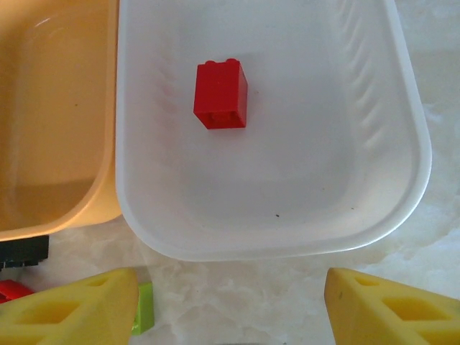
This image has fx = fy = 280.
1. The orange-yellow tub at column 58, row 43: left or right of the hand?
Left.
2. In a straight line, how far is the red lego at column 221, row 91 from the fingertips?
Approximately 13.9 centimetres.
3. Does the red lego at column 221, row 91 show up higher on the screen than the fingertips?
Yes.
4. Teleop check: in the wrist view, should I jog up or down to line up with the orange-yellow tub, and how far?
Up: 7.0 centimetres.
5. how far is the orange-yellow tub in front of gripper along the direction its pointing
Approximately 24.4 centimetres.
